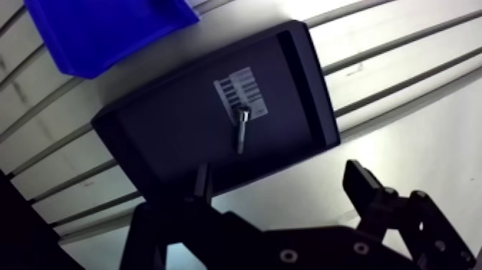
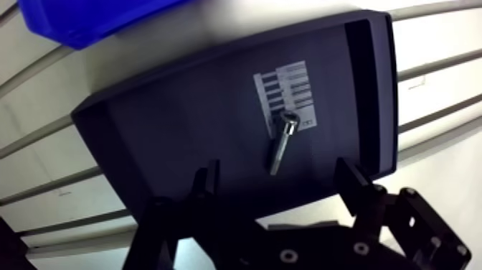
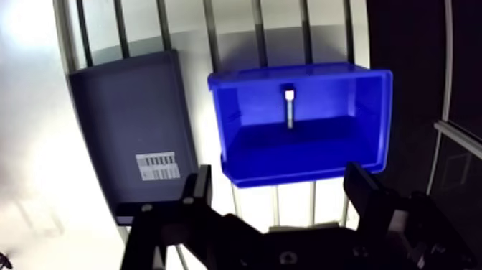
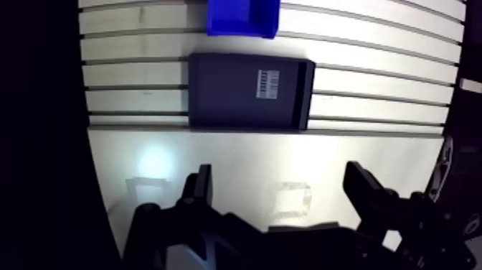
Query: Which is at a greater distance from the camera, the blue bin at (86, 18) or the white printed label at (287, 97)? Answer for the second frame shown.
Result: white printed label
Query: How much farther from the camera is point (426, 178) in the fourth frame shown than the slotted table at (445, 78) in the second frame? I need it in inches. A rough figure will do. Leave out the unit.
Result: 15
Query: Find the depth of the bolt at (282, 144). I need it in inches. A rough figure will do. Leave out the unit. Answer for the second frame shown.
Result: 8
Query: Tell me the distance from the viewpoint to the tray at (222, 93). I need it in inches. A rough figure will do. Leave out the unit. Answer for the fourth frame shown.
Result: 19
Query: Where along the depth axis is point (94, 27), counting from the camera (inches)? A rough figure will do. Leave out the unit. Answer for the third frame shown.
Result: 11
